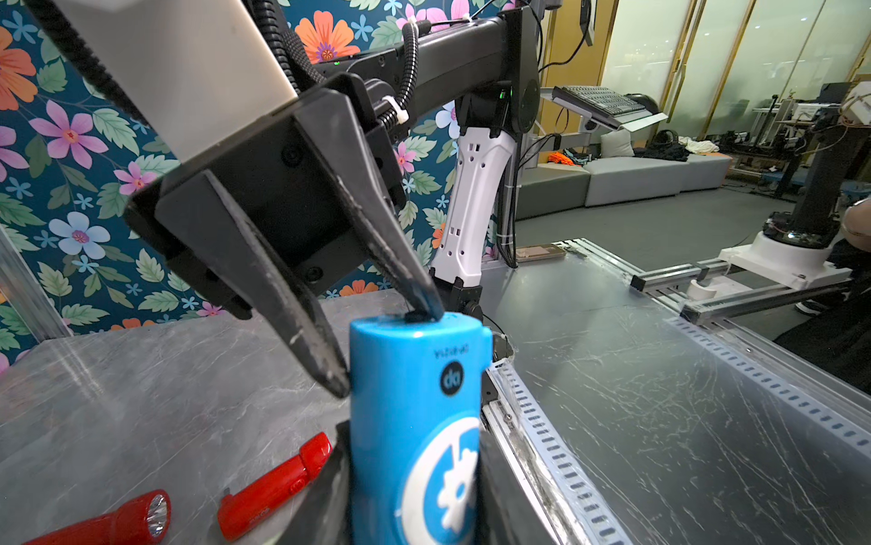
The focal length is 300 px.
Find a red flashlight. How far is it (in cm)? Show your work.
Location: (246, 507)
Opposite edges: (266, 473), (286, 501)
Size in pixels = sqrt((286 - 266)**2 + (501 - 473)**2) = 34 px
Real size ~ 3.6 cm
Distance = focal length * real size / size in pixels = 300 * 3.6 / 34 = 31.8 cm
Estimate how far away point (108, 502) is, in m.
0.358
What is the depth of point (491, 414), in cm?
44.3
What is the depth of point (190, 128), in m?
0.106
